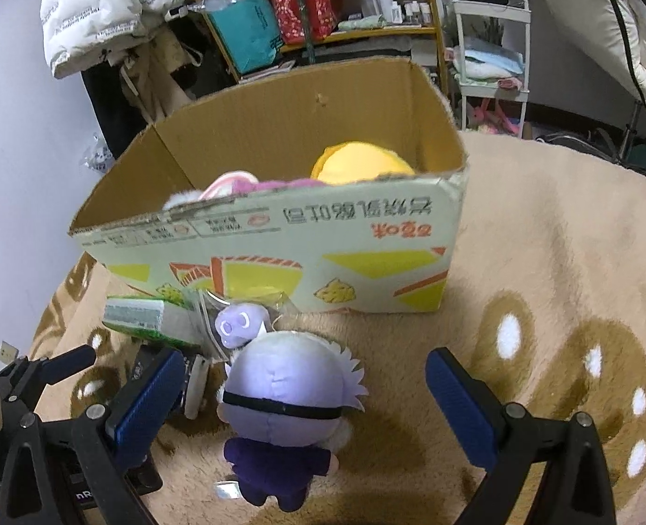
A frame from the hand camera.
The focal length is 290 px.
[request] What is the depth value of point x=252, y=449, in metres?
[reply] around 0.124 m
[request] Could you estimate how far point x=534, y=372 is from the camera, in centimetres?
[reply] around 13.4 cm
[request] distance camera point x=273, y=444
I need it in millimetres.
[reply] around 124 mm
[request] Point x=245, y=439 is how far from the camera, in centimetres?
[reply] around 12.9 cm
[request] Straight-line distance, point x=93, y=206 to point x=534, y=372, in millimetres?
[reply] around 332 mm
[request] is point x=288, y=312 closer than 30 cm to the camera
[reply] yes
